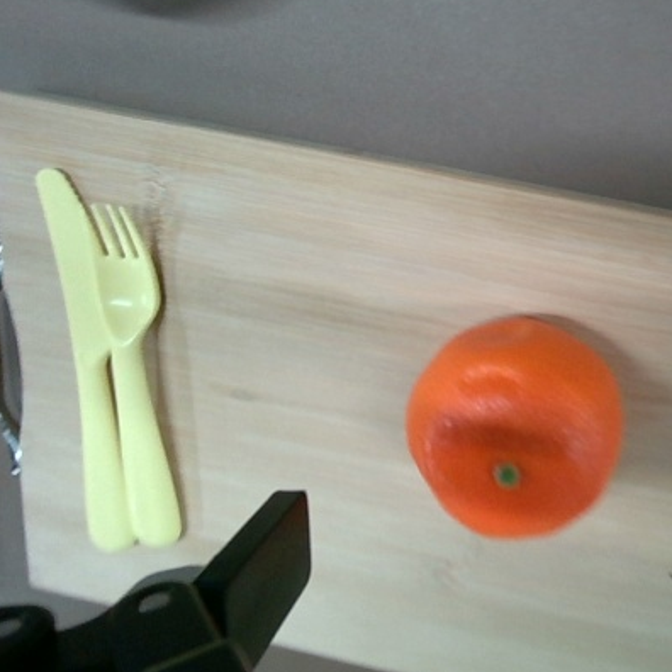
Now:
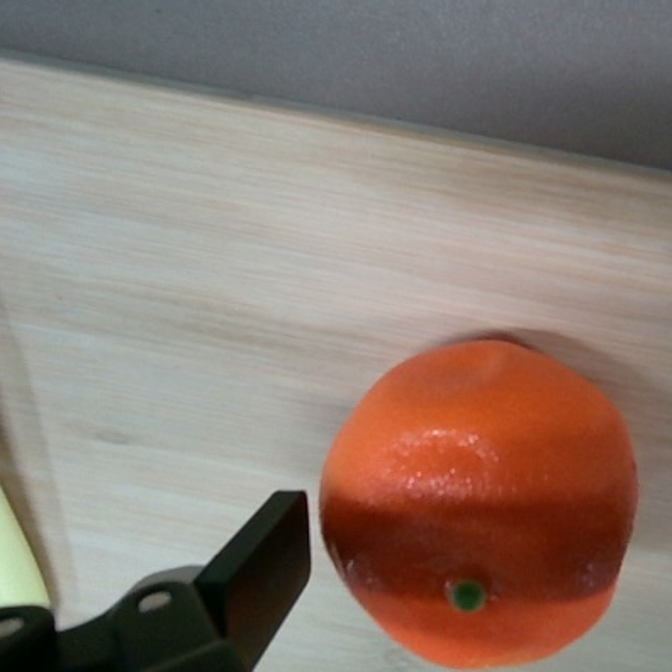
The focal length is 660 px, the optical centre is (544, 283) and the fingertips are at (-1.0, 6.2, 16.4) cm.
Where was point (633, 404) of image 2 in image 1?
[621, 369]
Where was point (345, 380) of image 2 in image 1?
[416, 352]
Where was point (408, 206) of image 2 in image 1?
[466, 227]
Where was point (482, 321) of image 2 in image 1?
[514, 308]
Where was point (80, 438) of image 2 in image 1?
[219, 396]
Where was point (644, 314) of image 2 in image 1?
[627, 304]
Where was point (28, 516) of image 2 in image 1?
[173, 458]
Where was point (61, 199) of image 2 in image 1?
[227, 221]
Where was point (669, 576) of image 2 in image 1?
[648, 505]
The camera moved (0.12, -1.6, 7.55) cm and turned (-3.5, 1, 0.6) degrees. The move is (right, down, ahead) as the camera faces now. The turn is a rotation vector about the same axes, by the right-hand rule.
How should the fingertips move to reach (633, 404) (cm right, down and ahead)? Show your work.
Same point in image 1: (621, 369)
Lens distortion: small
Corrected for the turn = (621, 369) rotated by (3.5, -1, -0.6) degrees = (610, 327)
Shift in y = 327 - 404 = -77 px
Pixels from centre = 327 - 283 = 44 px
Depth = (focal length · move down - pixels from centre · move ahead) / shift = (660 · (-1.6) - 44 · 7.55) / (-77) = (-1056 - 332.2) / (-77) = -1388.2 / (-77) = 18.0 cm
Right of the camera = (x - centre x) · depth / focal length = (633 - 544) · 18.0 / 660 = 2.4 cm
Down from the camera = (y - centre y) · depth / focal length = (404 - 283) · 18.0 / 660 = 3.3 cm
Offset = (right, down, depth) - fingertips = (2.4, 3.3, 18.0) - (-1.0, 6.2, 16.4) = (3.4, -2.9, 1.6) cm
Would the fingertips close on that exact spot? no
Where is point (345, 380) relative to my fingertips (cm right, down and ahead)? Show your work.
Same point in image 1: (416, 352)
Lens distortion: small
Corrected for the turn = (416, 352) rotated by (3.5, -1, -0.6) degrees = (405, 313)
Shift in y = 313 - 380 = -67 px
Pixels from centre = 313 - 283 = 30 px
Depth = (focal length · move down - pixels from centre · move ahead) / shift = (660 · (-1.6) - 30 · 7.55) / (-67) = (-1056 - 226.5) / (-67) = -1282.5 / (-67) = 19.1 cm
Right of the camera = (x - centre x) · depth / focal length = (345 - 544) · 19.1 / 660 = -5.8 cm
Down from the camera = (y - centre y) · depth / focal length = (380 - 283) · 19.1 / 660 = 2.8 cm
Offset = (right, down, depth) - fingertips = (-5.8, 2.8, 19.1) - (-1.0, 6.2, 16.4) = (-4.8, -3.4, 2.7) cm
Would the fingertips close on that exact spot? no
